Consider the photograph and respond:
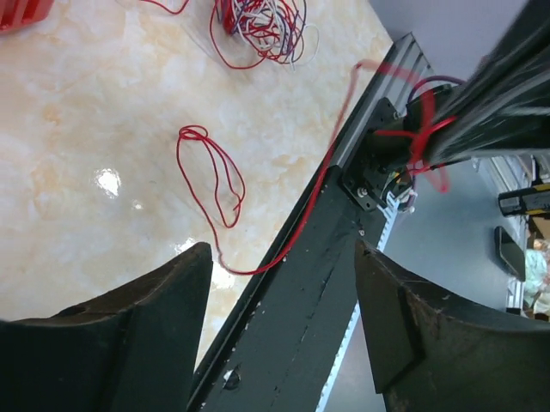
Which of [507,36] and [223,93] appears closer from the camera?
[507,36]

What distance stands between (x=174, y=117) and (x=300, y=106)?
166 millimetres

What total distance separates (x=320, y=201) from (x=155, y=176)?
0.194 metres

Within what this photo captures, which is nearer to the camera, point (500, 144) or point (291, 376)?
point (500, 144)

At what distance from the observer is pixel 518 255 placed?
28.99 inches

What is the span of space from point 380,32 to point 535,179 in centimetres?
74.7

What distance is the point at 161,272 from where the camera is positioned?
10.5 centimetres

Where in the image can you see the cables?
[262,21]

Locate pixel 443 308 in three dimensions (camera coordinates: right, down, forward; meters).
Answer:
(0.037, 0.023, 0.075)

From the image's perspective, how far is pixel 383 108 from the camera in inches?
20.10

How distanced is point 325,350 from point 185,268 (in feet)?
0.935

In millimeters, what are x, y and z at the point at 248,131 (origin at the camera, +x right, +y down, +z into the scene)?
(-32, -78, 350)

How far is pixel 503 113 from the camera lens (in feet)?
0.475

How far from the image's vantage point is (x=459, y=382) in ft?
0.200

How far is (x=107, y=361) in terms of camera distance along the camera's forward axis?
0.062 m

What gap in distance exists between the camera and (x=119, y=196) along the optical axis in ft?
0.847

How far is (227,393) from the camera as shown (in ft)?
0.919

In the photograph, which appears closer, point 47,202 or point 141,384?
point 141,384
